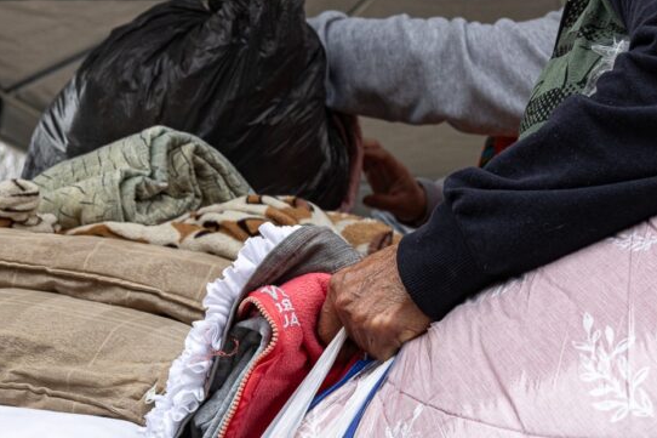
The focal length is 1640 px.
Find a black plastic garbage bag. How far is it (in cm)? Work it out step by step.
Pixel: (215, 87)
Endpoints: (67, 85), (324, 90)
Size in pixels = sqrt((324 - 67)^2 + (90 - 85)^2) = 257 px
Physical size ≈ 35.5 cm
Distance = focal length * physical size / size in pixels = 1640 * 35.5 / 257 = 226.5 cm
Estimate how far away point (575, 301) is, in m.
1.44
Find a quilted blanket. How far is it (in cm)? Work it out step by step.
Pixel: (140, 180)
Endpoints: (43, 192), (234, 168)
Size in pixels = sqrt((234 - 43)^2 + (192 - 168)^2) = 193 px
Physical size ≈ 24.3 cm
Distance = focal length * physical size / size in pixels = 1640 * 24.3 / 193 = 206.5 cm
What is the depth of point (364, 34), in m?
2.39
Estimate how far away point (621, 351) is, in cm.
139.9
